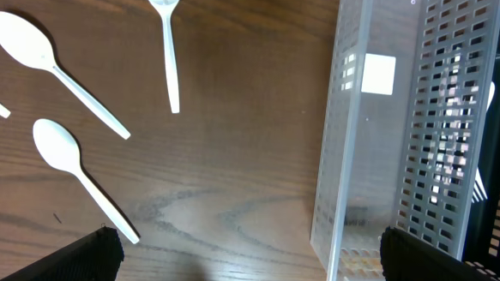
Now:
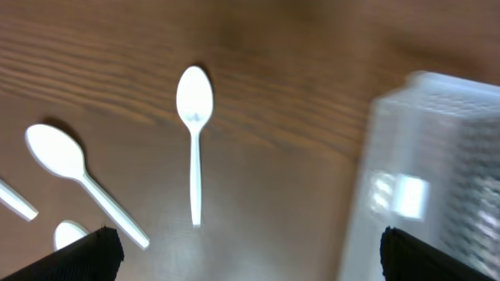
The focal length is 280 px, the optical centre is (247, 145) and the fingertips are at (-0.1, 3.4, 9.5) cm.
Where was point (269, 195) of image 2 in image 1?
[245, 79]
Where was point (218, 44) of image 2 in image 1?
out of view
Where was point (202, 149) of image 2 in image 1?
[174, 36]
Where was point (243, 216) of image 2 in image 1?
[220, 101]
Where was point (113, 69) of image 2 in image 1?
out of view
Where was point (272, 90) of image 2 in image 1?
out of view
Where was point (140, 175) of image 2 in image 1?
[113, 65]
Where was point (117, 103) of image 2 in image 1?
out of view
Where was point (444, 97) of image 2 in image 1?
out of view
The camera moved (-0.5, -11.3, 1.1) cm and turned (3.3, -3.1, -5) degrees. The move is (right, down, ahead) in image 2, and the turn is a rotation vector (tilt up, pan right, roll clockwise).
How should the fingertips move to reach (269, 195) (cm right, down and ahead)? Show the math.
In image 1: (245, 79)
Lens distortion: small
With the camera's turn undone = (245, 79) rotated by (-3.3, 3.1, 5) degrees = (265, 96)
Disparity in y = 96 - 195 = -99 px
Pixels from centre = 96 - 145 = -49 px
Depth = (focal length · move down - pixels from centre · move ahead) / disparity = (280 · (-11.3) - (-49) · 1.1) / (-99) = (-3164 - (-53.9)) / (-99) = -3110.1 / (-99) = 31.4 cm
Right of the camera = (x - centre x) · depth / focal length = (269 - 247) · 31.4 / 280 = 2.5 cm
Down from the camera = (y - centre y) · depth / focal length = (195 - 145) · 31.4 / 280 = 5.6 cm
Offset = (right, down, depth) - fingertips = (2.5, 5.6, 31.4) - (-0.1, 3.4, 9.5) = (2.6, 2.2, 21.9) cm
Would closing now pinch that exact spot? no
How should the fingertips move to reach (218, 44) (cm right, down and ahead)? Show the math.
In image 1: out of view, so can't triangulate
Depth ≈ 30.1 cm
Right of the camera = (x - centre x) · depth / focal length = (218 - 247) · 30.1 / 280 = -3.1 cm
Down from the camera = (y - centre y) · depth / focal length = (44 - 145) · 30.1 / 280 = -10.9 cm
Offset = (right, down, depth) - fingertips = (-3.1, -10.9, 30.1) - (-0.1, 3.4, 9.5) = (-3.0, -14.3, 20.6) cm
Would closing now pinch that exact spot? no
